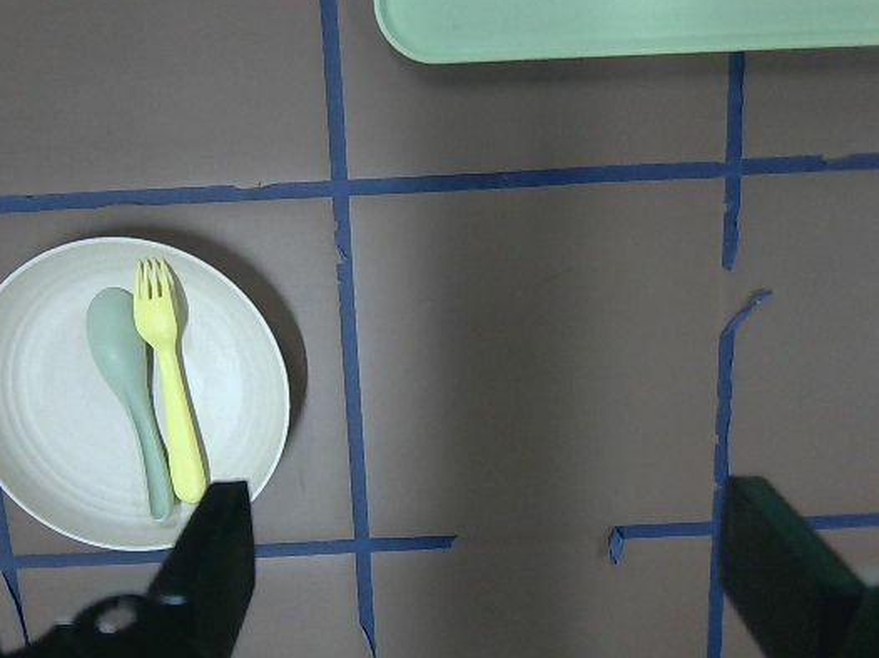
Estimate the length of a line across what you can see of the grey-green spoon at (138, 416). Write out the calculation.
Real span ≈ 14.8 cm
Edges: (102, 291), (168, 516)
Apparent span = √((168 − 102)² + (516 − 291)²) = 234 px
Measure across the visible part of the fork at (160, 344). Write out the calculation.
Real span ≈ 15.4 cm
Edges: (146, 259), (187, 501)
Apparent span = √((187 − 146)² + (501 − 259)²) = 245 px
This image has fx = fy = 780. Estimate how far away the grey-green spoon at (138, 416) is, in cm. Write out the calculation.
Distance from the camera = focal length × real span ÷ apparent span = 780 × 14.8 ÷ 234 = 49.3 cm
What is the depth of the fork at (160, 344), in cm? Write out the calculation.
Distance from the camera = focal length × real span ÷ apparent span = 780 × 15.4 ÷ 245 = 49.0 cm
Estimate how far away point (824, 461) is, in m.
0.510
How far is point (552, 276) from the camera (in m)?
0.481
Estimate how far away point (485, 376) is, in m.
0.495
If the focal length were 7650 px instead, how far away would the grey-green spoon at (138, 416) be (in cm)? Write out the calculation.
Distance from the camera = focal length × real span ÷ apparent span = 7650 × 14.8 ÷ 234 = 483.8 cm
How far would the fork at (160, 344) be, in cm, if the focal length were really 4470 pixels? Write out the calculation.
Distance from the camera = focal length × real span ÷ apparent span = 4470 × 15.4 ÷ 245 = 281.0 cm
